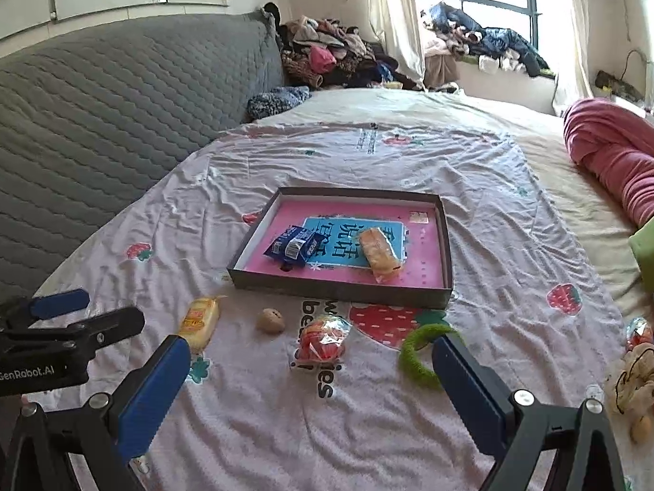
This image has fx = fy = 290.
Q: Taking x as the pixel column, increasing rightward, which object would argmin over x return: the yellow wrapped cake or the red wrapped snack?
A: The yellow wrapped cake.
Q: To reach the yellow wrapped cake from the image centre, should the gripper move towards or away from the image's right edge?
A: Away from.
